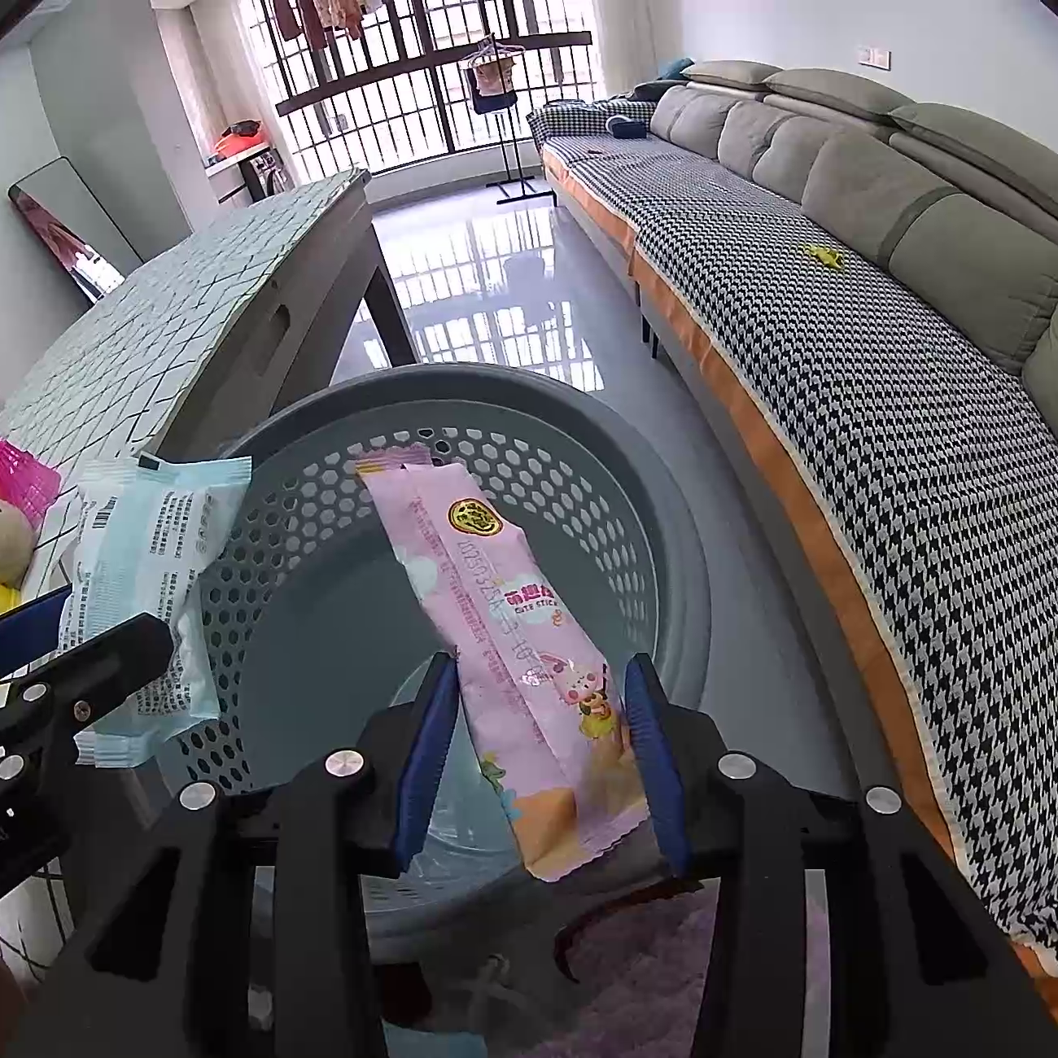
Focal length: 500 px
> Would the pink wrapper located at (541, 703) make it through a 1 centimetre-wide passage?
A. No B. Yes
A
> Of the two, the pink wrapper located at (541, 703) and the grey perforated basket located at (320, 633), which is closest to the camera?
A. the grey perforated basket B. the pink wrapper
B
